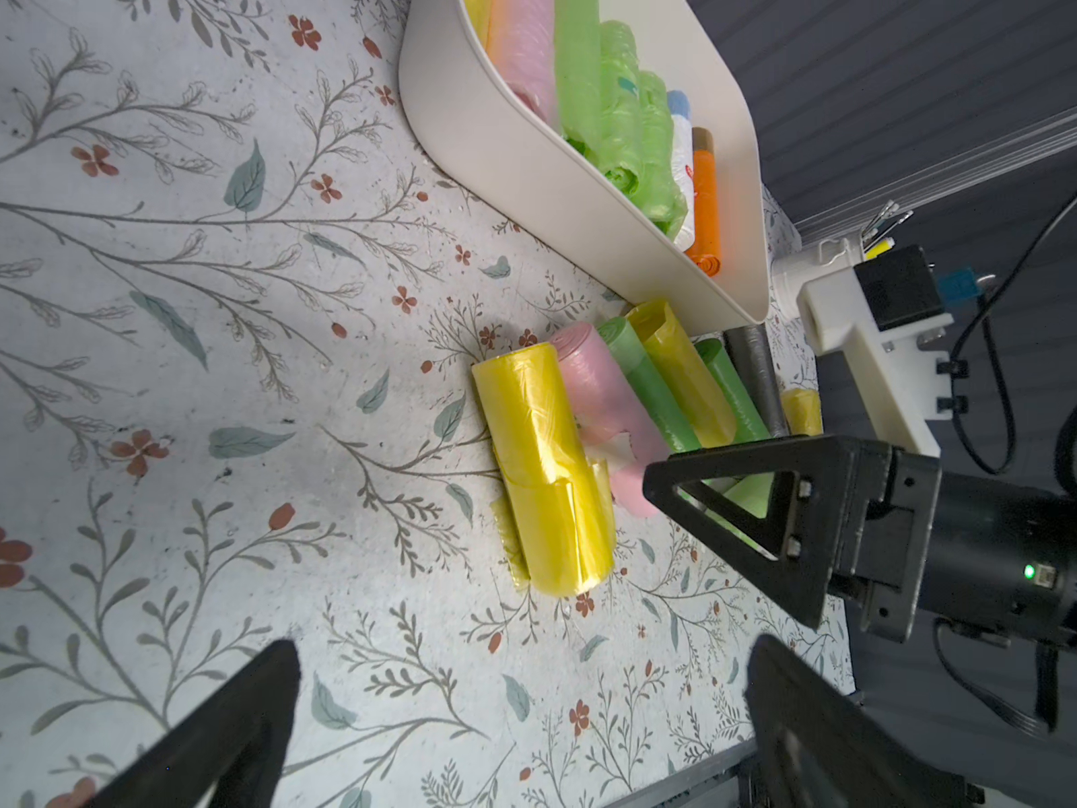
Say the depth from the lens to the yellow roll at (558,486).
The depth is 243 millimeters.
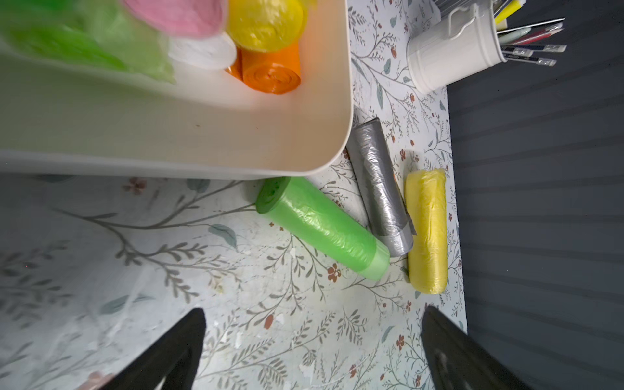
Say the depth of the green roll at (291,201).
The depth is 154 millimeters.
